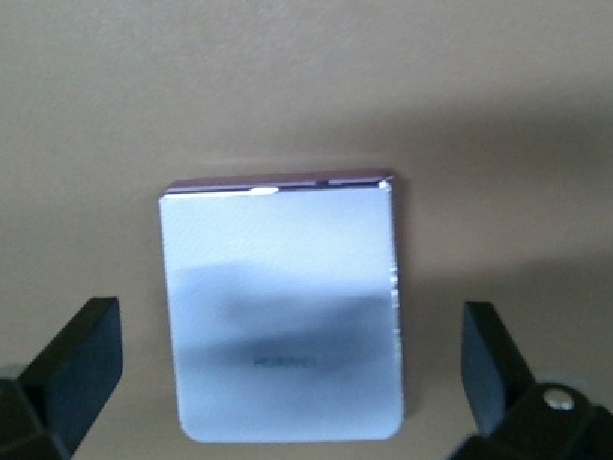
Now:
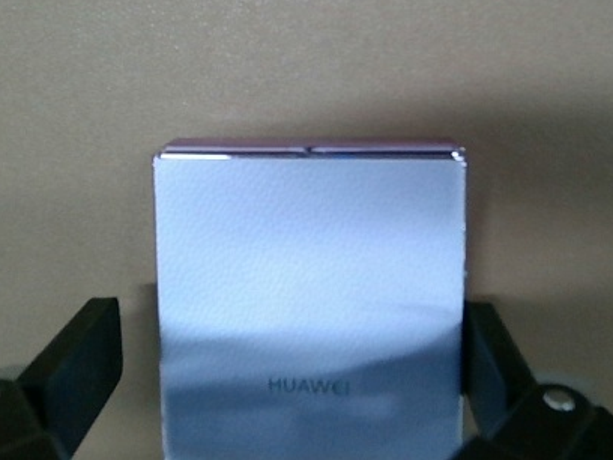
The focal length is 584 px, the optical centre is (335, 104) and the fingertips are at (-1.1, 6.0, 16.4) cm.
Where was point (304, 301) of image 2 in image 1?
[277, 299]
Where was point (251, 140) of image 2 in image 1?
[233, 179]
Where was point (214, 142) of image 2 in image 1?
[204, 182]
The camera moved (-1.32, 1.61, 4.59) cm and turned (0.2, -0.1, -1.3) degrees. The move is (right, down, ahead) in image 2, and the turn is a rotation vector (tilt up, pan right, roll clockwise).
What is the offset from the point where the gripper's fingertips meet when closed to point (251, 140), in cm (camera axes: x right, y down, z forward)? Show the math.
Same point in image 1: (233, 179)
Lens distortion: small
Corrected for the turn = (233, 179) rotated by (-0.2, 0.1, 1.3) degrees = (232, 179)
Disparity in y = 179 − 140 = 39 px
Pixels from centre = 179 − 104 = 75 px
Depth = (focal length × move down − pixels from centre × move ahead) / disparity = (584 × 1.61 − 75 × 4.59) / 39 = (940.24 − 344.25) / 39 = 595.99 / 39 = 15.3 cm
Right of the camera = (x − centre x) × depth / focal length = (251 − 335) × 15.3 / 584 = -2.2 cm
Down from the camera = (y − centre y) × depth / focal length = (140 − 104) × 15.3 / 584 = 0.9 cm
Offset = (right, down, depth) − fingertips = (-2.2, 0.9, 15.3) − (-1.1, 6.0, 16.4) = (-1.1, -5.1, -1.1) cm
Is that point where the fingertips would close? no
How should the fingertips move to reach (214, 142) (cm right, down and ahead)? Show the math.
Same point in image 1: (204, 182)
Lens distortion: small
Corrected for the turn = (204, 182) rotated by (-0.2, 0.1, 1.3) degrees = (203, 181)
Disparity in y = 181 − 142 = 39 px
Pixels from centre = 181 − 104 = 77 px
Depth = (focal length × move down − pixels from centre × move ahead) / disparity = (584 × 1.61 − 77 × 4.59) / 39 = (940.24 − 353.43) / 39 = 586.81 / 39 = 15.0 cm
Right of the camera = (x − centre x) × depth / focal length = (214 − 335) × 15.0 / 584 = -3.1 cm
Down from the camera = (y − centre y) × depth / focal length = (142 − 104) × 15.0 / 584 = 1.0 cm
Offset = (right, down, depth) − fingertips = (-3.1, 1.0, 15.0) − (-1.1, 6.0, 16.4) = (-2.0, -5.0, -1.4) cm
Is that point where the fingertips would close? no
